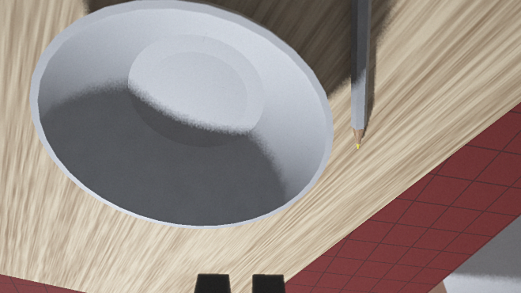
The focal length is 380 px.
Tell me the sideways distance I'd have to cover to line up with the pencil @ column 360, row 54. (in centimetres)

5.1 centimetres to the right

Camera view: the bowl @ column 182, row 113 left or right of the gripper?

left

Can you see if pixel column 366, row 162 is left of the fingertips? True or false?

false

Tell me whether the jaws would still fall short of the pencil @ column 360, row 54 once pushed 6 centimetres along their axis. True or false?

true

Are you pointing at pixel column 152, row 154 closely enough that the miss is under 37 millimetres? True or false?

false

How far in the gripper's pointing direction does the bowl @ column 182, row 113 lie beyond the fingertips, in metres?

~0.104 metres

